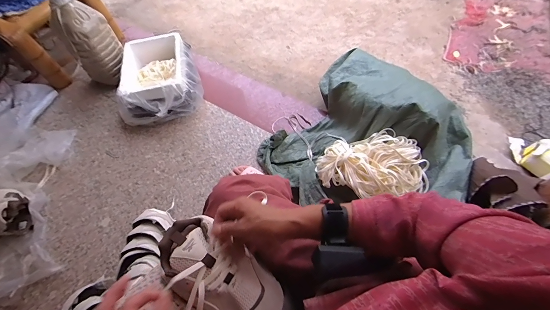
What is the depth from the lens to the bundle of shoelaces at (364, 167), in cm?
80.7
